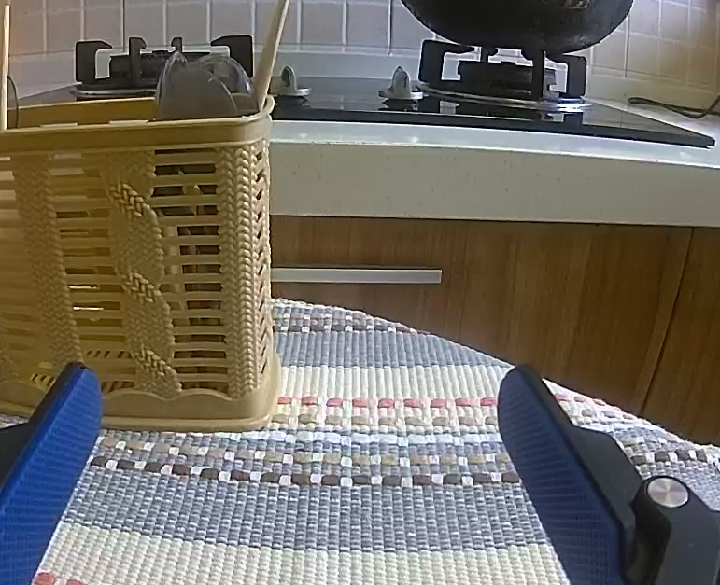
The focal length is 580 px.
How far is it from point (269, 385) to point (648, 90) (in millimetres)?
984

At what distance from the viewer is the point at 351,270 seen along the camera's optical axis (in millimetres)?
402

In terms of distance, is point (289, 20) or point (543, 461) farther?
point (289, 20)

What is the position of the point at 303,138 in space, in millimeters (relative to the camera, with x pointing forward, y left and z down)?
(360, 36, -99)

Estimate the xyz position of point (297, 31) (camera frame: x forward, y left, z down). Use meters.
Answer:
(0.856, 0.096, -0.420)

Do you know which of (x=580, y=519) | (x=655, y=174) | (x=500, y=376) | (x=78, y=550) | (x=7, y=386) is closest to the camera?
(x=580, y=519)

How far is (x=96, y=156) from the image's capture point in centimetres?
19.7

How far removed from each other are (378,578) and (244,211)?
0.15 m

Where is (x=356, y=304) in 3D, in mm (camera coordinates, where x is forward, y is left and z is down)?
(415, 3, 9)

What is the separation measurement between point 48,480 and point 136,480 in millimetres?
158

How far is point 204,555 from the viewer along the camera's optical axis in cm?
19.6

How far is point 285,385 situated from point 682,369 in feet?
1.30

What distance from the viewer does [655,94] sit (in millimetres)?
946

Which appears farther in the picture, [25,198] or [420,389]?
[420,389]

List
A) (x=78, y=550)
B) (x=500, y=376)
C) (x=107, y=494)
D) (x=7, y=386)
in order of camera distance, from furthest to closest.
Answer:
1. (x=500, y=376)
2. (x=7, y=386)
3. (x=107, y=494)
4. (x=78, y=550)

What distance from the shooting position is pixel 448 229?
39.7 centimetres

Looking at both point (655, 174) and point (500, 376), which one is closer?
point (500, 376)

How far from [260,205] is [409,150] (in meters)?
0.16

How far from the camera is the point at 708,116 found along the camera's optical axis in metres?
0.80

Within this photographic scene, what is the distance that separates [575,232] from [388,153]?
16.1 centimetres

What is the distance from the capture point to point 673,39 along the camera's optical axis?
2.964 ft

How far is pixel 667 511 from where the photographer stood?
0.07 meters

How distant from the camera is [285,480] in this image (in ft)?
0.78
